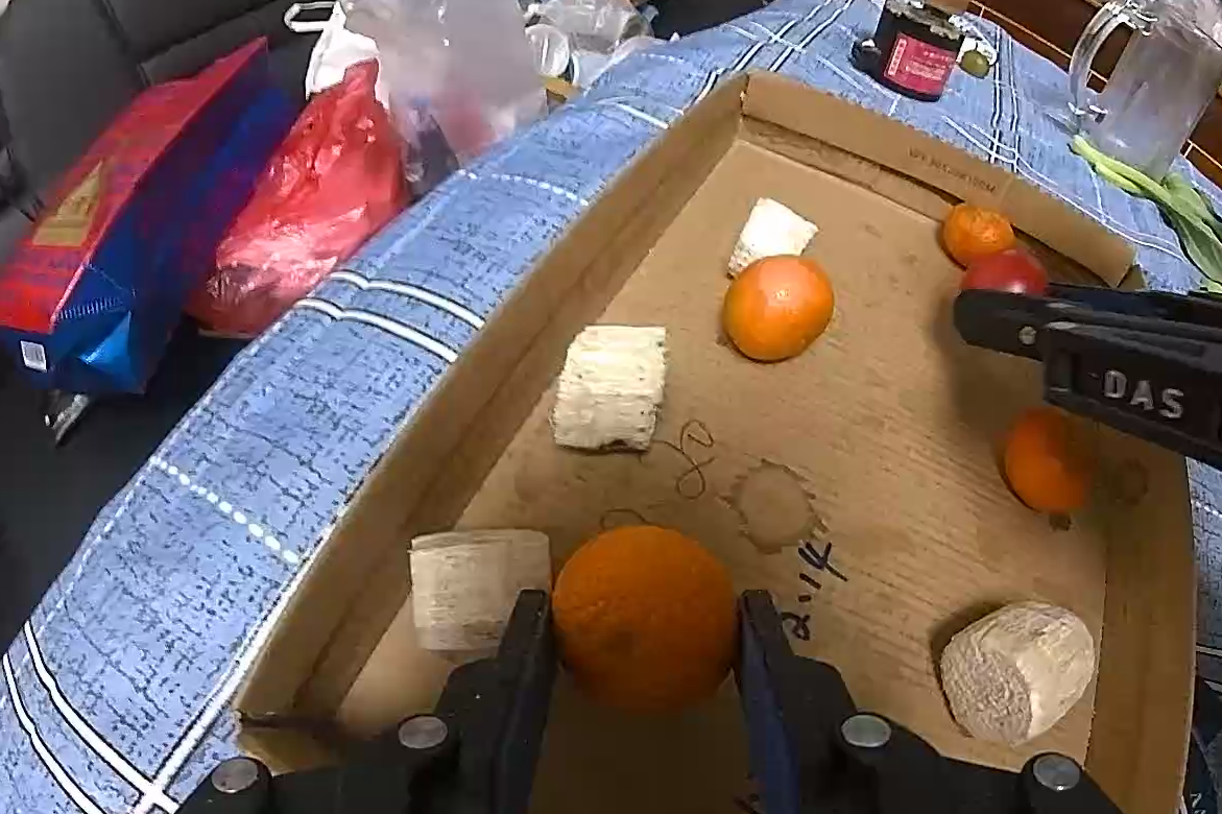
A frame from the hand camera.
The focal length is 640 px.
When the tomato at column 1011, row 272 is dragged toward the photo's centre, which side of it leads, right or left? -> left
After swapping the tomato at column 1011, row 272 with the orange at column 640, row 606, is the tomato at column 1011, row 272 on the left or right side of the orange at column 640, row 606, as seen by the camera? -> left
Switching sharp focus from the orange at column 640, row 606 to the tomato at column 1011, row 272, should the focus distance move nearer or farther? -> farther
